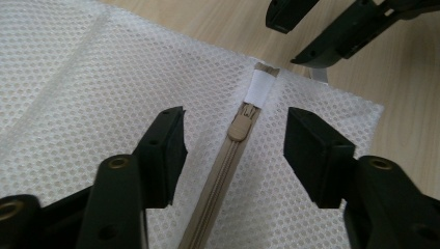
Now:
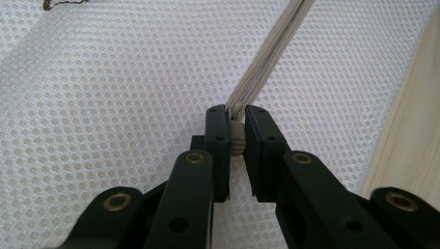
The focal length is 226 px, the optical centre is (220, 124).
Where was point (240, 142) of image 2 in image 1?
moved
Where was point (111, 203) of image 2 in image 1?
on the gripper
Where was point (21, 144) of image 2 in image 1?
out of view
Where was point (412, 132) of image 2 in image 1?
out of view
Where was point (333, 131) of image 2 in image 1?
out of view
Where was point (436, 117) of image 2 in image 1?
out of view
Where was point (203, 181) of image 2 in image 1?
on the gripper
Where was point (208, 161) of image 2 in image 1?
on the gripper
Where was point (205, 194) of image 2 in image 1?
on the gripper
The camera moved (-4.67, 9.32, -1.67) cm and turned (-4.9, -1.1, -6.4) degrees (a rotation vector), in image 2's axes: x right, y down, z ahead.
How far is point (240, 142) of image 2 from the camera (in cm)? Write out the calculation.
Same point in image 1: it moved, so can't triangulate
Depth: about 9.8 cm
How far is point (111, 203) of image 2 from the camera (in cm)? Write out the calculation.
Same point in image 1: it moves with the camera, so can't triangulate
Depth: about 5.7 cm
